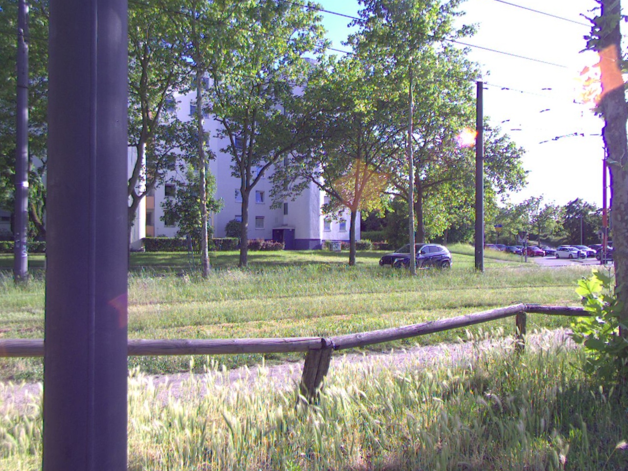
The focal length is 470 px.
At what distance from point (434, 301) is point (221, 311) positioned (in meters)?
4.88

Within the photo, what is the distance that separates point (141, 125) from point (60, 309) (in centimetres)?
1376

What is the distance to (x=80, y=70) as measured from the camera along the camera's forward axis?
1724 mm

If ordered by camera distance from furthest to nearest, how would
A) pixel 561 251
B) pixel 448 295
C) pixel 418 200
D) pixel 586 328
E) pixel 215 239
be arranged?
pixel 561 251
pixel 215 239
pixel 418 200
pixel 448 295
pixel 586 328

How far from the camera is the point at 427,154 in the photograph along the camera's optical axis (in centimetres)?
3381

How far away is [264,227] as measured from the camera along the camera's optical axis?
174 ft

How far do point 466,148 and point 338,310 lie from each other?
76.2ft

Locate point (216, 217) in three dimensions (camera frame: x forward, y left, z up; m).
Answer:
(49.18, 10.39, 1.79)

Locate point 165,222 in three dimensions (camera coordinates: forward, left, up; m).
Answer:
(37.09, 11.98, 0.99)

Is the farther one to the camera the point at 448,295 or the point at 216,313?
the point at 448,295

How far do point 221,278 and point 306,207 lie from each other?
39.5 meters

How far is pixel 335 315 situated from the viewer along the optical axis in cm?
844

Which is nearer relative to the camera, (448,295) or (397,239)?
(448,295)

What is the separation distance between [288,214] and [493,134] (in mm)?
25472

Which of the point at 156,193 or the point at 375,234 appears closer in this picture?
the point at 156,193

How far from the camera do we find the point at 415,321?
25.2ft

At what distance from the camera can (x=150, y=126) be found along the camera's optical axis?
2055 centimetres

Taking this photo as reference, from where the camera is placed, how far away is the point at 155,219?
4492cm

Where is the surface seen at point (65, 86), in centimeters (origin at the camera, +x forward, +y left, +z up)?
(170, 94, 54)

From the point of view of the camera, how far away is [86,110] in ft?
5.76

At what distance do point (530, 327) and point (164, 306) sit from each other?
20.6 feet

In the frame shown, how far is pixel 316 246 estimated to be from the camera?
46.3 metres

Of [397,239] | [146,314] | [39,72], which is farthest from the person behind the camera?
[397,239]
